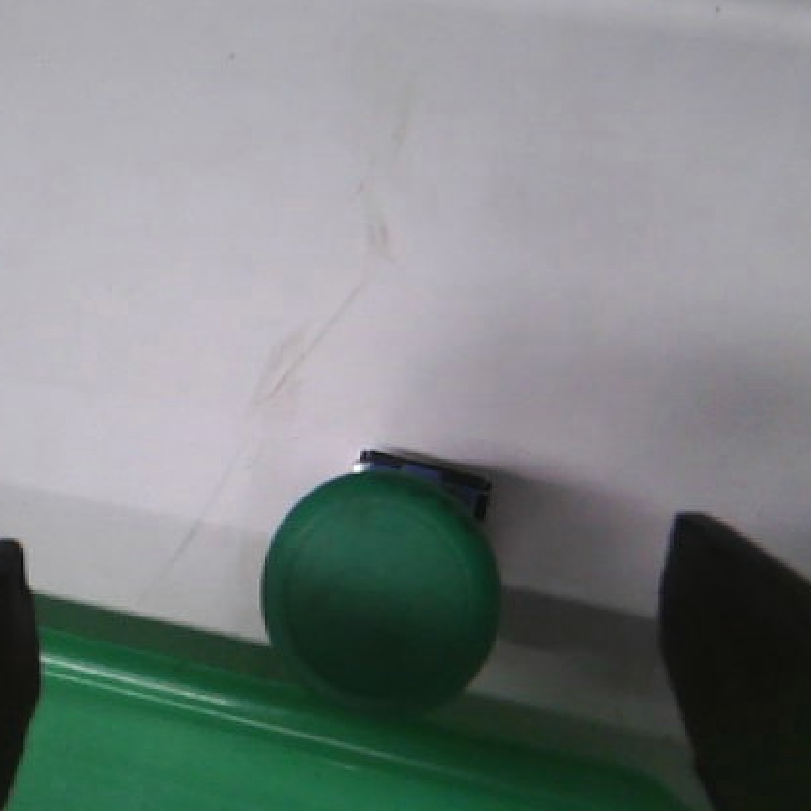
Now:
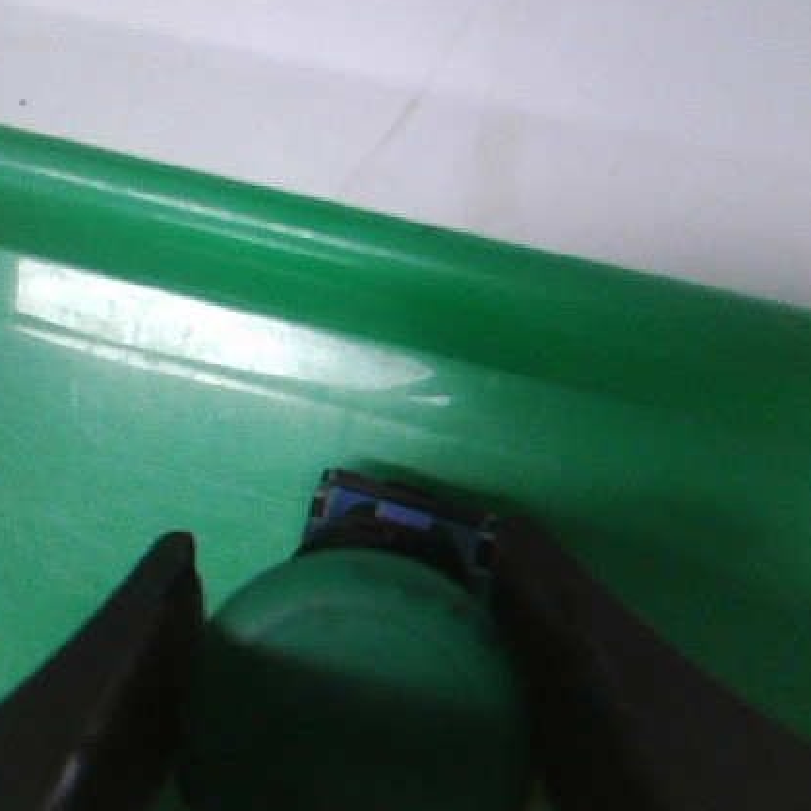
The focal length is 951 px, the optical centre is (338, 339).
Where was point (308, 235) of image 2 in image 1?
[96, 671]
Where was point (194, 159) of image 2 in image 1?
[31, 578]
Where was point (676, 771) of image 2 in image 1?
on the gripper
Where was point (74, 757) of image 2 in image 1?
on the gripper
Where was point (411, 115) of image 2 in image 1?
[190, 542]
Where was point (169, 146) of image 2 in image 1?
hidden
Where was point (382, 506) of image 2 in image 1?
out of view
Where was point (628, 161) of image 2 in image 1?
hidden
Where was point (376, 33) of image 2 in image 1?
[164, 481]
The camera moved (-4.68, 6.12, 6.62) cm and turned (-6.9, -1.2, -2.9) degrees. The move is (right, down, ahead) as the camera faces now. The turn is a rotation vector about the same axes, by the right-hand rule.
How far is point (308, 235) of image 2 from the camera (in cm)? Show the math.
Same point in image 1: (96, 671)
Lens distortion: small
Without the rotation = (96, 671) rotated by (6.9, 1.2, 2.9) degrees = (112, 534)
Shift in y = 534 − 235 = 299 px
Pixels from centre = 534 − 339 = 195 px
Depth = (focal length × move down − pixels from centre × move ahead) ÷ shift = (951 × 6.12 − 195 × 6.62) ÷ 299 = (5820.12 − 1290.9) ÷ 299 = 4529.22 ÷ 299 = 15.1 cm
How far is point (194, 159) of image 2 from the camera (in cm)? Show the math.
Same point in image 1: (31, 578)
Lens distortion: small
Without the rotation = (31, 578) rotated by (6.9, 1.2, 2.9) degrees = (51, 443)
Shift in y = 443 − 159 = 284 px
Pixels from centre = 443 − 339 = 104 px
Depth = (focal length × move down − pixels from centre × move ahead) ÷ shift = (951 × 6.12 − 104 × 6.62) ÷ 284 = (5820.12 − 688.48) ÷ 284 = 5131.64 ÷ 284 = 18.1 cm
